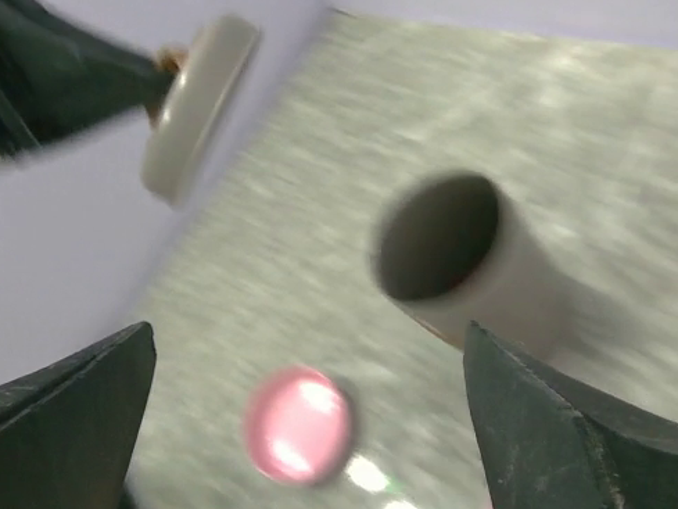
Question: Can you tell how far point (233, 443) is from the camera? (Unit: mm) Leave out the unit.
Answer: 613

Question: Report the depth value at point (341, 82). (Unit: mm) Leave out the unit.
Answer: 795

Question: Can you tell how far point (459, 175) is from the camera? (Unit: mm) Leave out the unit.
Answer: 384

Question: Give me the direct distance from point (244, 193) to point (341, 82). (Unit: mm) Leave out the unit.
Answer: 216

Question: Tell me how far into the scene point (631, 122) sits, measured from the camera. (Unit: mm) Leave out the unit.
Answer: 496

